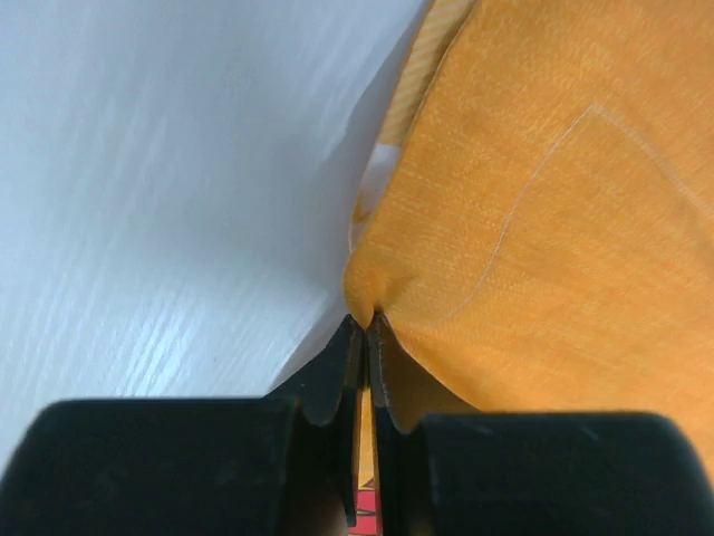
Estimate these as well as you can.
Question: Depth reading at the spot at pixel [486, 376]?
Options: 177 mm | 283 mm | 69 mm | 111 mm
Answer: 177 mm

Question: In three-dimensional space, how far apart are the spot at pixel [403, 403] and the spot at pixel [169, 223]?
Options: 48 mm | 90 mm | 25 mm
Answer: 90 mm

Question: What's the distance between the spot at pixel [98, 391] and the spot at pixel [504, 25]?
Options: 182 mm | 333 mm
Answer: 182 mm

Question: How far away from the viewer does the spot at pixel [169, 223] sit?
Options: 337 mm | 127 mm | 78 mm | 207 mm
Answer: 127 mm

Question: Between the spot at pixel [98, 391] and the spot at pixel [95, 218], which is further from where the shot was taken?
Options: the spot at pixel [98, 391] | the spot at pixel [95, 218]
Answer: the spot at pixel [98, 391]

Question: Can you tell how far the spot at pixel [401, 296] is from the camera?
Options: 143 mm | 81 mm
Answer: 143 mm

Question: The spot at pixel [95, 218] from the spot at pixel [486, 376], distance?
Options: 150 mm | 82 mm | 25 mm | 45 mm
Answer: 150 mm

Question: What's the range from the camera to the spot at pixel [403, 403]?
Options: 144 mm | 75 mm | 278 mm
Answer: 75 mm

